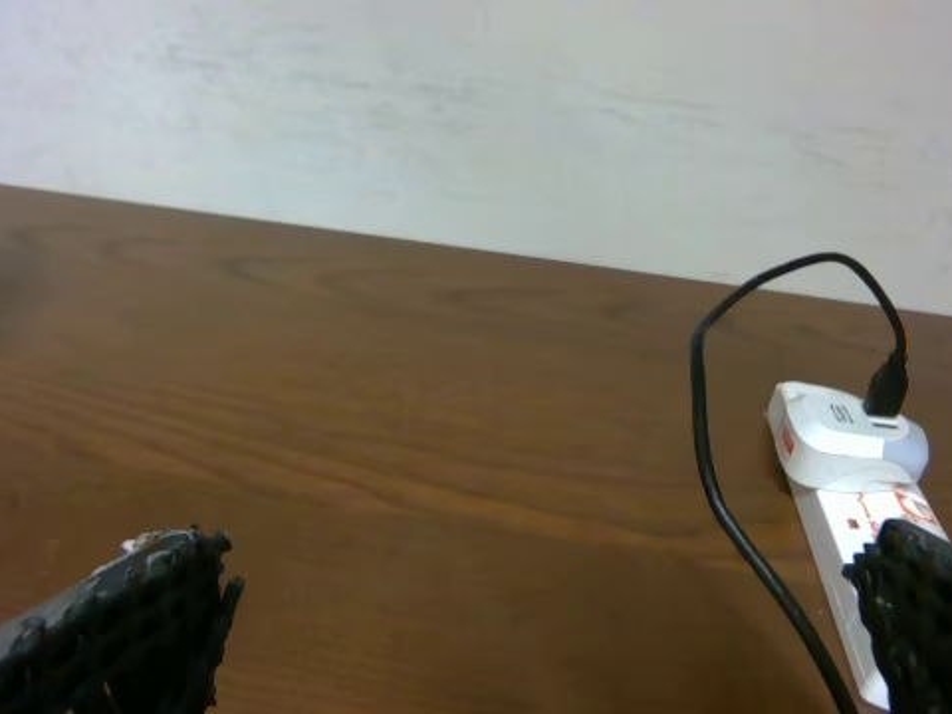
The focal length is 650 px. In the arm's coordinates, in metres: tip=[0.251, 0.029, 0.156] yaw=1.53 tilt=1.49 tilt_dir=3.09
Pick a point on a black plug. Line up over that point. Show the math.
Black plug: pixel (889, 383)
Going straight down, the gripper lands: below the image
Error right in the image ≈ 0.192 m
Error up in the image ≈ 0.218 m
Image right, in the arm's axes = (cos(yaw), sin(yaw)) = (cos(1.53), sin(1.53)) = (0.041, 0.999)
Image up, in the arm's axes = (-sin(yaw), cos(yaw)) = (-0.999, 0.041)
Move = error right × image right + error up × image up = 0.192 × (0.041, 0.999) + 0.218 × (-0.999, 0.041) = (-0.210, 0.201) m
New position = tip + move = (0.251, 0.029) + (-0.210, 0.201) = (0.041, 0.230) m
Length of the move = √((-0.210)² + 0.201²) = 0.291 m
Lined up already (within 0.02 m)? 0.291 ≥ 0.02, so no
